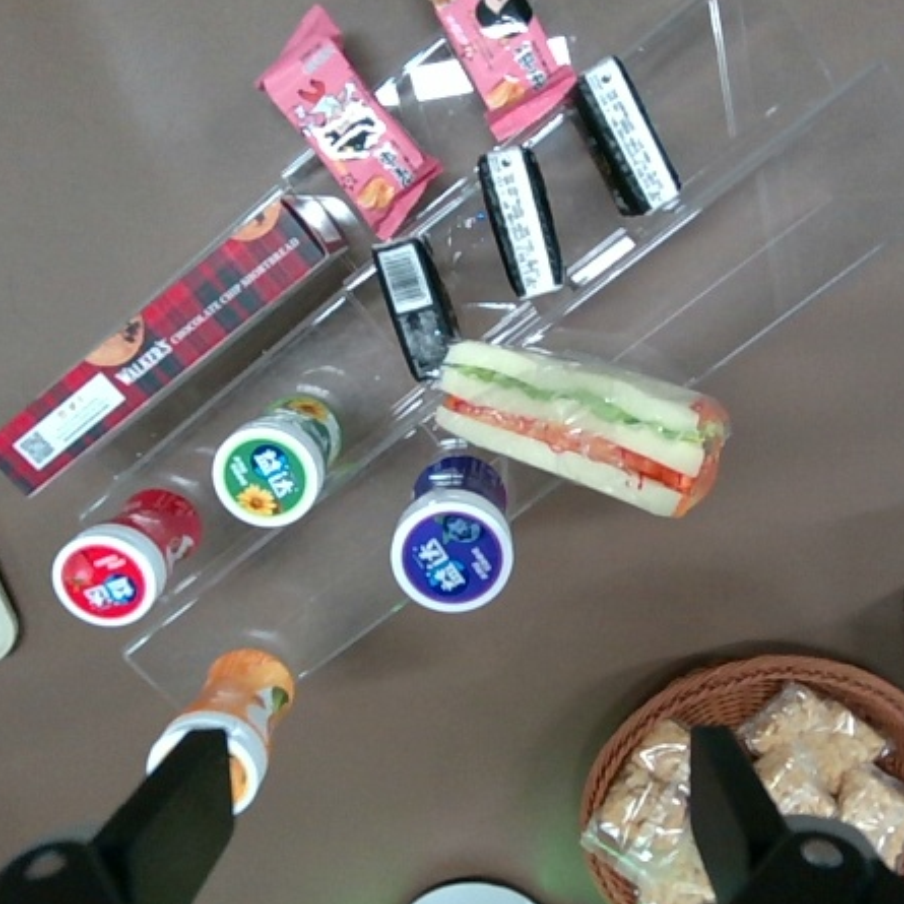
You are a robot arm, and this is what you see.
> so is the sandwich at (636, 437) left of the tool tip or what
no
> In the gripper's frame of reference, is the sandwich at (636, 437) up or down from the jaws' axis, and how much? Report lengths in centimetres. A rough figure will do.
up: 4
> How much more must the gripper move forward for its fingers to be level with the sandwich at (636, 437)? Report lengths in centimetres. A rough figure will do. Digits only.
18
